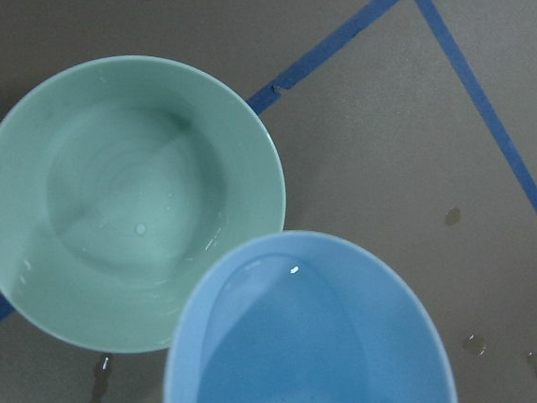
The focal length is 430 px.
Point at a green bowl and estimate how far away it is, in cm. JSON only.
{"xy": [132, 169], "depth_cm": 20.7}
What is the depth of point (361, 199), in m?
0.252
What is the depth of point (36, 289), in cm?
17.2
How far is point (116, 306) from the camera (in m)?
0.190
